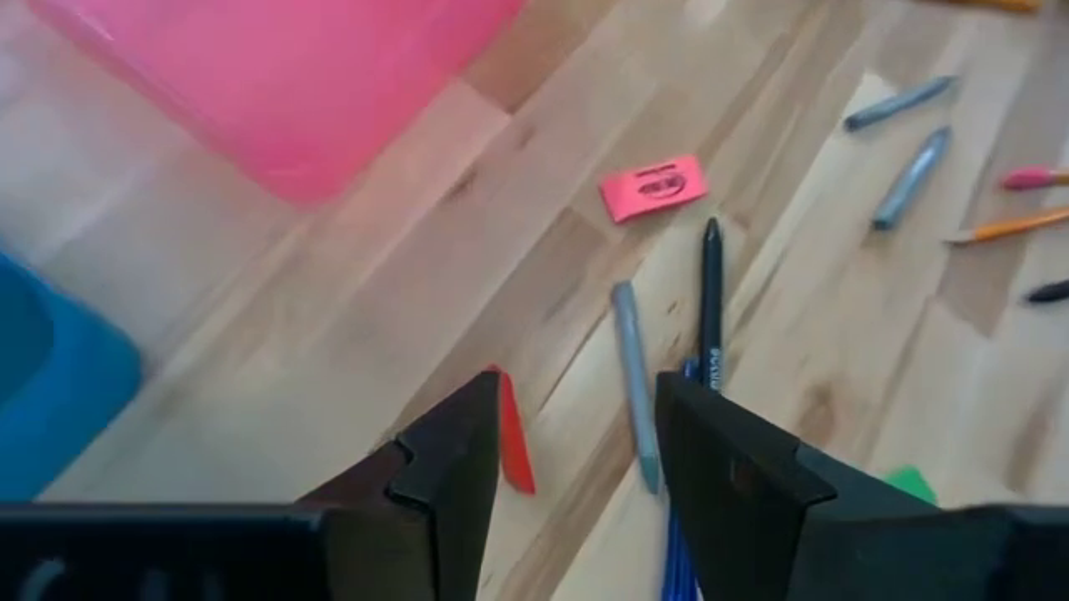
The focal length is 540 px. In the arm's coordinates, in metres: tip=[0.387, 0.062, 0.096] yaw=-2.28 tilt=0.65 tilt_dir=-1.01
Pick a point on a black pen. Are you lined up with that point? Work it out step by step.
Black pen: pixel (710, 336)
Where the gripper would land if it went straight down: (502, 427)
Error right in the picture ≈ 0.092 m
Error up in the picture ≈ 0.039 m
Picture right, in the arm's axes = (cos(yaw), sin(yaw)) = (cos(-2.28), sin(-2.28)) = (-0.651, -0.759)
Picture up, in the arm's axes = (-sin(yaw), cos(yaw)) = (0.759, -0.651)
Move = error right × picture right + error up × picture up = 0.092 × (-0.651, -0.759) + 0.039 × (0.759, -0.651) = (-0.030, -0.095) m
New position = tip + move = (0.387, 0.062) + (-0.030, -0.095) = (0.357, -0.033) m
Length of the move = √((-0.030)² + (-0.095)²) = 0.100 m
Lined up (within 0.02 m)? 0.100 ≥ 0.02, so no
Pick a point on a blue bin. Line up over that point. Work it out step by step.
Blue bin: pixel (69, 358)
Where the gripper would land if it went straight down: (502, 427)
Error right in the picture ≈ -0.124 m
Error up in the picture ≈ 0.014 m
Picture right, in the arm's axes = (cos(yaw), sin(yaw)) = (cos(-2.28), sin(-2.28)) = (-0.651, -0.759)
Picture up, in the arm's axes = (-sin(yaw), cos(yaw)) = (0.759, -0.651)
Move = error right × picture right + error up × picture up = -0.124 × (-0.651, -0.759) + 0.014 × (0.759, -0.651) = (0.091, 0.085) m
New position = tip + move = (0.387, 0.062) + (0.091, 0.085) = (0.478, 0.147) m
Length of the move = √(0.091² + 0.085²) = 0.125 m
Already lined up (within 0.02 m)? 0.125 ≥ 0.02, so no
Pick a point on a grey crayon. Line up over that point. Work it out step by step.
Grey crayon: pixel (907, 186)
Where the gripper would land if it went straight down: (502, 427)
Error right in the picture ≈ 0.219 m
Error up in the picture ≈ 0.127 m
Picture right, in the arm's axes = (cos(yaw), sin(yaw)) = (cos(-2.28), sin(-2.28)) = (-0.651, -0.759)
Picture up, in the arm's axes = (-sin(yaw), cos(yaw)) = (0.759, -0.651)
Move = error right × picture right + error up × picture up = 0.219 × (-0.651, -0.759) + 0.127 × (0.759, -0.651) = (-0.046, -0.249) m
New position = tip + move = (0.387, 0.062) + (-0.046, -0.249) = (0.341, -0.187) m
Length of the move = √((-0.046)² + (-0.249)²) = 0.253 m
Already lined up (within 0.02 m)? 0.253 ≥ 0.02, so no
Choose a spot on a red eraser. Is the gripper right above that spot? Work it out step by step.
Red eraser: pixel (665, 184)
Where the gripper would land if it went straight down: (502, 427)
Error right in the picture ≈ 0.075 m
Error up in the picture ≈ 0.112 m
Picture right, in the arm's axes = (cos(yaw), sin(yaw)) = (cos(-2.28), sin(-2.28)) = (-0.651, -0.759)
Picture up, in the arm's axes = (-sin(yaw), cos(yaw)) = (0.759, -0.651)
Move = error right × picture right + error up × picture up = 0.075 × (-0.651, -0.759) + 0.112 × (0.759, -0.651) = (0.036, -0.130) m
New position = tip + move = (0.387, 0.062) + (0.036, -0.130) = (0.423, -0.068) m
Length of the move = √(0.036² + (-0.130)²) = 0.135 m
Lined up (within 0.02 m)? 0.135 ≥ 0.02, so no
